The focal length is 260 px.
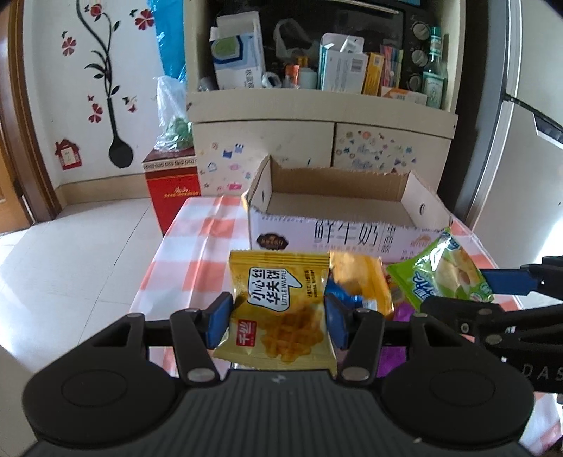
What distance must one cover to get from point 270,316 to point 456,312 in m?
0.097

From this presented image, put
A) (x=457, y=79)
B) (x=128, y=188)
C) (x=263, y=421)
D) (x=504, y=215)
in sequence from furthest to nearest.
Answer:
(x=128, y=188), (x=504, y=215), (x=457, y=79), (x=263, y=421)

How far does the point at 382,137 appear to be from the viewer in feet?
1.483

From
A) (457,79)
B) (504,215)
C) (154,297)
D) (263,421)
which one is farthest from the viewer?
(504,215)

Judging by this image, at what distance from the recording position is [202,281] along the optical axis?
1.077ft

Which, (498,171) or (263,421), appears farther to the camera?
(498,171)

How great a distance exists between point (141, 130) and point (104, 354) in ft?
3.507

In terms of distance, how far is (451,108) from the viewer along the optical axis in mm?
411

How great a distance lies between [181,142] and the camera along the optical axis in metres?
0.673

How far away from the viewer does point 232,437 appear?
0.040m

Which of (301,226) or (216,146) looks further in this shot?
(216,146)

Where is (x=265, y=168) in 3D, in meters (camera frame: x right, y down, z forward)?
(-0.023, -0.115, 0.441)

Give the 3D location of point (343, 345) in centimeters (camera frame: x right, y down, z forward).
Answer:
(2.7, 4.6, 10.1)

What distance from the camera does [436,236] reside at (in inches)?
12.36

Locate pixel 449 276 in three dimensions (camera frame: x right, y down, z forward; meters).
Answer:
(0.114, 0.027, 0.147)

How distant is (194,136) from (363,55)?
34.2 cm

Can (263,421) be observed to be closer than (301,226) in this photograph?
Yes

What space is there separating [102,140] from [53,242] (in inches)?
19.57

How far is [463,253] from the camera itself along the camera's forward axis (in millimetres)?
156

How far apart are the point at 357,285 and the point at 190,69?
1.453ft

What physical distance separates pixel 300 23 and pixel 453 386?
582 mm

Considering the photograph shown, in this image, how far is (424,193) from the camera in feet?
1.292

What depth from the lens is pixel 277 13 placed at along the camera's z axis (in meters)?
0.381
